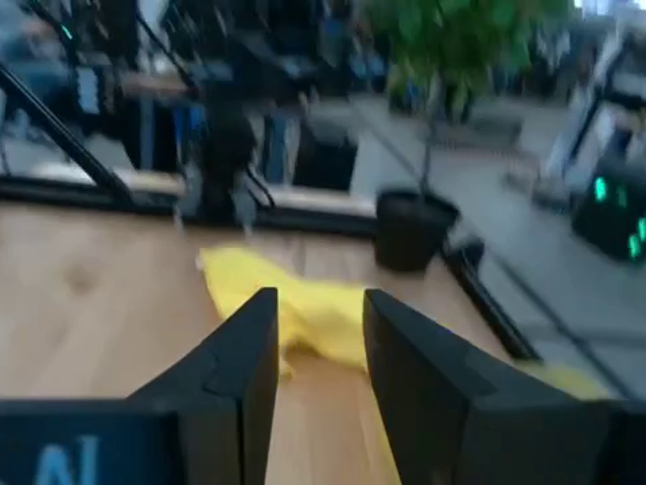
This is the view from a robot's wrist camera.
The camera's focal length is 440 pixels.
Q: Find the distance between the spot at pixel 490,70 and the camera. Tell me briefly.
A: The camera is 19.4in from the spot at pixel 490,70.
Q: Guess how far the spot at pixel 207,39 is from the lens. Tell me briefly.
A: Close to 14.7in.
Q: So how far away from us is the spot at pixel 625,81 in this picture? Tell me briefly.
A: About 151.5in from the camera.
